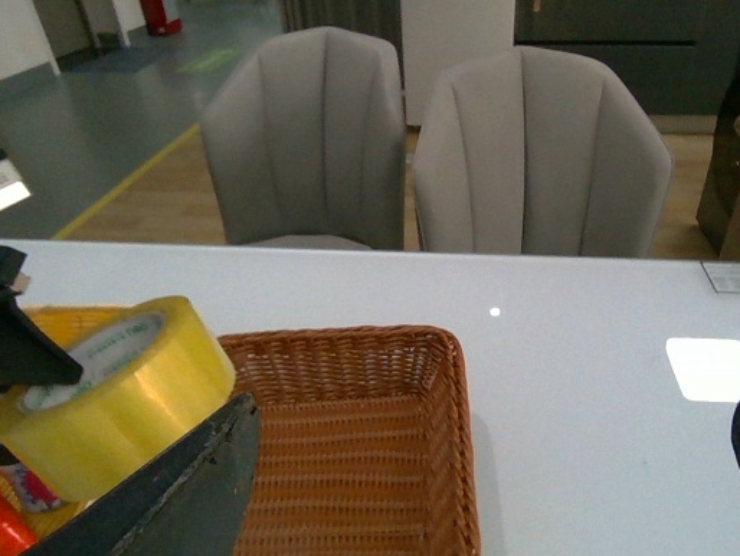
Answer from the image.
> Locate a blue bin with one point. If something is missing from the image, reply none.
none
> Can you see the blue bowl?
No.
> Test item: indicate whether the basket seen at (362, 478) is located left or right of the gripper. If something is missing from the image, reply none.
left
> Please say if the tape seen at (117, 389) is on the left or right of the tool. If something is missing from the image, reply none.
left
